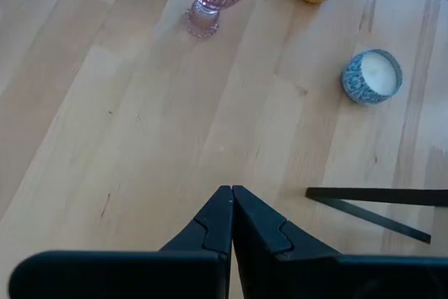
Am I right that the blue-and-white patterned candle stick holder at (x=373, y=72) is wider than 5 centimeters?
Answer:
yep
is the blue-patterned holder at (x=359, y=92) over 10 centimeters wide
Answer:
nope
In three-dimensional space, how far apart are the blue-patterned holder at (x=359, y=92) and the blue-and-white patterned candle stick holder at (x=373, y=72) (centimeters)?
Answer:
2.7 centimeters
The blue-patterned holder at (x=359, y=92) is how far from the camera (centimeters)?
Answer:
31.2 centimeters
